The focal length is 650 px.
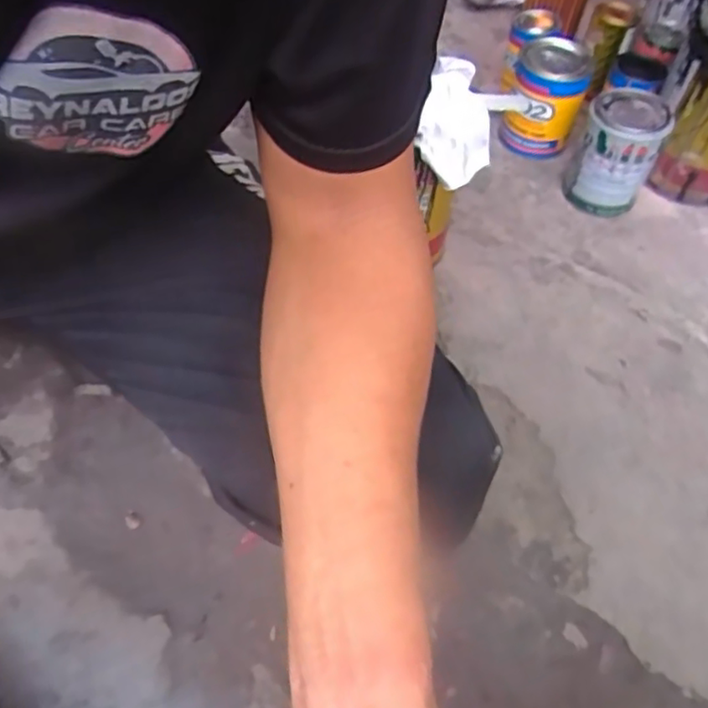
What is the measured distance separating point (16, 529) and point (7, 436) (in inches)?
3.69

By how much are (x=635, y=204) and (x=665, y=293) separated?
15.1cm

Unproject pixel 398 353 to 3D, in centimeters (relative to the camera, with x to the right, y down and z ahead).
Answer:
(2.1, 0.0, 31.2)

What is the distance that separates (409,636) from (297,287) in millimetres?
172

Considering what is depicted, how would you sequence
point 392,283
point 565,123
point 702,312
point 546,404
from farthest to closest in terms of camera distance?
point 565,123 > point 702,312 > point 546,404 > point 392,283

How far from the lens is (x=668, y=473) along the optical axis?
0.690 metres

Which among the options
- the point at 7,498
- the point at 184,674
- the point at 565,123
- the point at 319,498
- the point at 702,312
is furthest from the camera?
the point at 565,123

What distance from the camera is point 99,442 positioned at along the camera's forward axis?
2.199ft

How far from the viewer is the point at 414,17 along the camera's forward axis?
0.910 ft

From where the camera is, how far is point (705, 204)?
3.005 ft

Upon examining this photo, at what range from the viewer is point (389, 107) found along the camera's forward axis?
0.984 ft

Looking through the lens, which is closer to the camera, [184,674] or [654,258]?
[184,674]

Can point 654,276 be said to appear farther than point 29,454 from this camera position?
Yes

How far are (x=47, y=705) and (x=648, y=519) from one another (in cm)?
58.3

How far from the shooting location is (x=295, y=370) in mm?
312

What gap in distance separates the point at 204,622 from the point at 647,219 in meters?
0.749

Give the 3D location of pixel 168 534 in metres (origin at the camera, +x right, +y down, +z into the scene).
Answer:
(-0.182, 0.177, 0.639)

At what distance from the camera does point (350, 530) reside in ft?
0.887

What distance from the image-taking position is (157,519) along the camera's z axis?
0.644 metres

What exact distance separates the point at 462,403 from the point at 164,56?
258mm

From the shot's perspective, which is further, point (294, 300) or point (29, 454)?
point (29, 454)

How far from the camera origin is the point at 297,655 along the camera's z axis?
0.264m

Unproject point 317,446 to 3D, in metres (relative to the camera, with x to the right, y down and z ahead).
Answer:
(-0.016, 0.042, 0.293)
